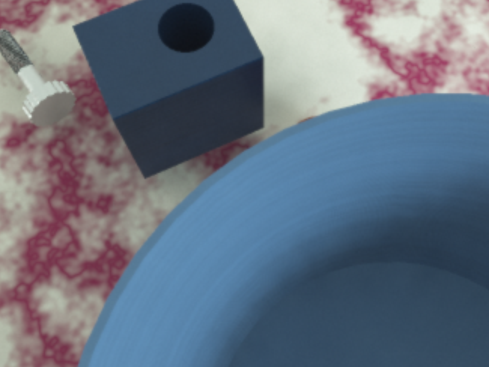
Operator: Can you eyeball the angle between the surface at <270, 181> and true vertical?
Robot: Roughly 14°.
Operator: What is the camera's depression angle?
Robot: Roughly 71°.
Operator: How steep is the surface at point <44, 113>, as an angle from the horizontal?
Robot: Roughly 90°.
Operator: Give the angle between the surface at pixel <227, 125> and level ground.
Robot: Roughly 90°.
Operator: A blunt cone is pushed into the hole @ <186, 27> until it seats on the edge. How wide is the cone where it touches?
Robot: Roughly 2 cm.
